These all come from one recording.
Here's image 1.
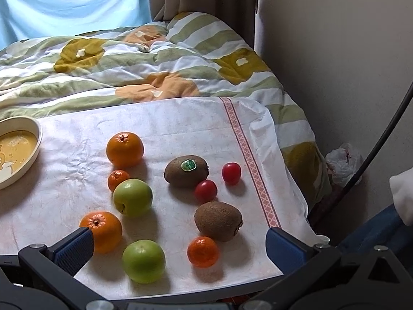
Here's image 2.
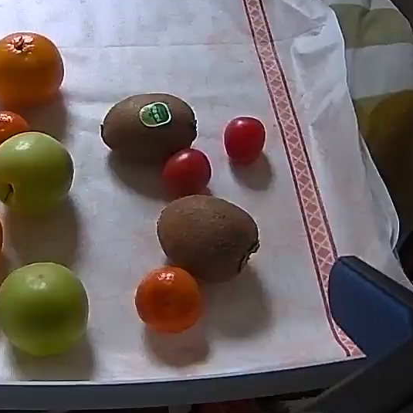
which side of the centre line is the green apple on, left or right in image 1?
Left.

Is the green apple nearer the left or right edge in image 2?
Left.

